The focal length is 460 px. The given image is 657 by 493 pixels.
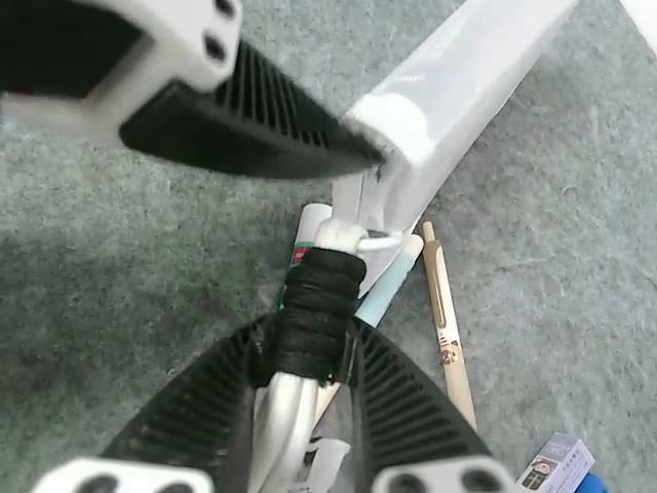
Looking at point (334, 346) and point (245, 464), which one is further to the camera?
point (334, 346)

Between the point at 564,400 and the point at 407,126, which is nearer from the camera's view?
the point at 407,126

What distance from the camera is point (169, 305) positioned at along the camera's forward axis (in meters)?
0.21

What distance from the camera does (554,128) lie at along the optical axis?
0.34 m

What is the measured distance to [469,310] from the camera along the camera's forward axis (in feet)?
0.84

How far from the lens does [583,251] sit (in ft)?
1.02

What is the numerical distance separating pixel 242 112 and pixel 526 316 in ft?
0.75

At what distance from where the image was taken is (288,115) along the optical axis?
0.11m

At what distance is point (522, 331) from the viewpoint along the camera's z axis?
0.869 ft

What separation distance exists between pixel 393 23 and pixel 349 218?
0.787 ft

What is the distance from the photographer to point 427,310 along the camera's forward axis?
0.25 m

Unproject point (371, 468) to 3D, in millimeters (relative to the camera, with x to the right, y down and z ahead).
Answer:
(6, 38, 81)

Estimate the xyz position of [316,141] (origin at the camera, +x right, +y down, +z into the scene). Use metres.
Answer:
(-0.006, -0.026, 0.114)

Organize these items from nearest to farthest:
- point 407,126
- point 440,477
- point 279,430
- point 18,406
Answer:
1. point 440,477
2. point 279,430
3. point 407,126
4. point 18,406

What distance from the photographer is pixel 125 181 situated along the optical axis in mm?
230

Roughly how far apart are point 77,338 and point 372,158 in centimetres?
15.2

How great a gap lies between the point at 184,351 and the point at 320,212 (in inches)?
3.72

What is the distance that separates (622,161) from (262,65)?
1.133ft

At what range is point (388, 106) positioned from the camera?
146mm

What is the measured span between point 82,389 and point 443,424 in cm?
16.8

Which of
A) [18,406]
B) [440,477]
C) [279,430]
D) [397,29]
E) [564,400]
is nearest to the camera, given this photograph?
[440,477]

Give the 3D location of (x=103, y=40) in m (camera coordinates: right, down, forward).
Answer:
(-0.038, -0.033, 0.075)

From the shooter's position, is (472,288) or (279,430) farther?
(472,288)
